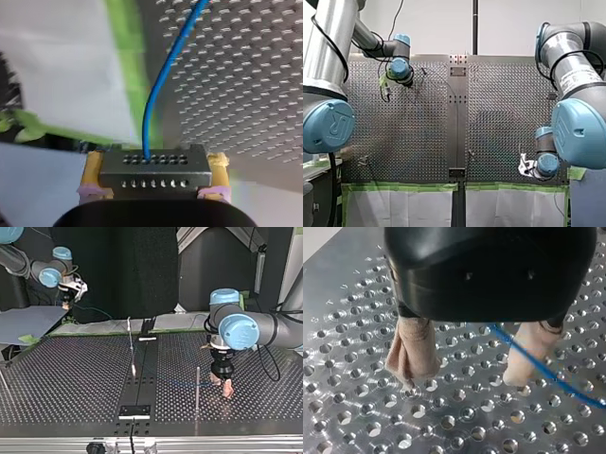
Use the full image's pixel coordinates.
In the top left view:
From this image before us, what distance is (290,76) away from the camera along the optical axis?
0.317 metres

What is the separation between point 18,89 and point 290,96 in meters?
0.479

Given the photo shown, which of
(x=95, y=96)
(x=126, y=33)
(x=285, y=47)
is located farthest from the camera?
(x=95, y=96)

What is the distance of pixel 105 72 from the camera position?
0.462 meters

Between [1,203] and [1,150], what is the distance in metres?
0.219

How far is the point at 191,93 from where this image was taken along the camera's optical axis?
15.18 inches

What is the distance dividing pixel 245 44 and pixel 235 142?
137mm

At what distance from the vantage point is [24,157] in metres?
0.619

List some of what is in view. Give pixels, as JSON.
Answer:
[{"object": "connector", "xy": [154, 172]}]

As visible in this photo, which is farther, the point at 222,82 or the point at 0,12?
the point at 0,12

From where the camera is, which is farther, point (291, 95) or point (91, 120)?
point (91, 120)

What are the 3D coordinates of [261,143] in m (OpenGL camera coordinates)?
(0.138, -0.038, -0.391)

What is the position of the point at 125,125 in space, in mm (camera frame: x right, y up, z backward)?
(-43, -21, -523)

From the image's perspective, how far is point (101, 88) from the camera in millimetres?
487

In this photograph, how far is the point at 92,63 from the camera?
0.461 m

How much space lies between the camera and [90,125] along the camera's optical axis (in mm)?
562

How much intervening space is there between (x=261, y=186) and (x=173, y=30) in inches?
9.97

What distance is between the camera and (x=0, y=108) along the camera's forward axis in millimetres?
590
